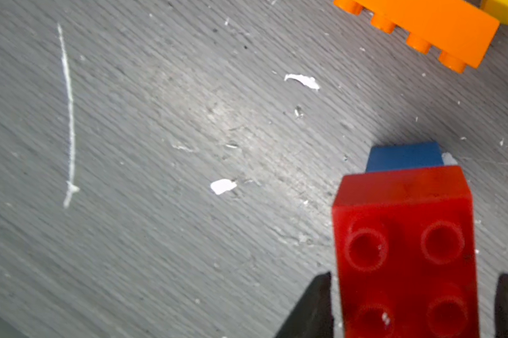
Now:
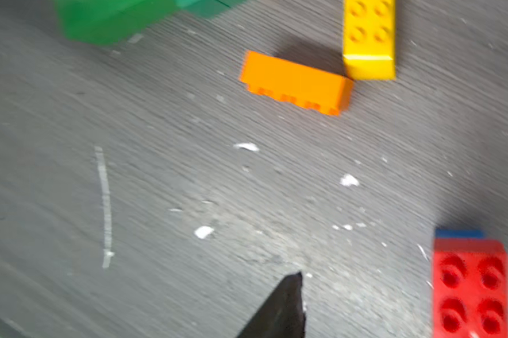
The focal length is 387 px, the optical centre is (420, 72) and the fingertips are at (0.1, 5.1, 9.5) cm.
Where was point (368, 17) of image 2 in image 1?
out of view
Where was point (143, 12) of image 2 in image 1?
out of view
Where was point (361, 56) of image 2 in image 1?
out of view
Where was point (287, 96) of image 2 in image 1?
[398, 27]
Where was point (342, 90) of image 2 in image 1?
[490, 40]
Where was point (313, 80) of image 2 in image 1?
[451, 15]
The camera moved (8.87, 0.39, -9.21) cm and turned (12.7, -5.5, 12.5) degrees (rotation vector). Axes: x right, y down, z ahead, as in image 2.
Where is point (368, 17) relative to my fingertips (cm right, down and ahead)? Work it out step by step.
Match in image 1: out of view, so can't triangulate
Estimated depth ≈ 24.7 cm
Right of the camera ≈ -3.3 cm
Down from the camera ≈ -3.3 cm
From the fingertips = (right, down, depth) - fingertips = (-3.3, -3.3, 24.7) - (0.1, 5.1, 9.5) = (-3.4, -8.4, 15.2) cm
Is that point where the fingertips would close? no
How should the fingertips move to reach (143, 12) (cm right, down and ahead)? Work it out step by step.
Match in image 1: out of view, so can't triangulate
Estimated depth ≈ 25.8 cm
Right of the camera ≈ -18.4 cm
Down from the camera ≈ -3.8 cm
From the fingertips = (right, down, depth) - fingertips = (-18.4, -3.8, 25.8) - (0.1, 5.1, 9.5) = (-18.5, -8.9, 16.3) cm
Is that point where the fingertips would close? no
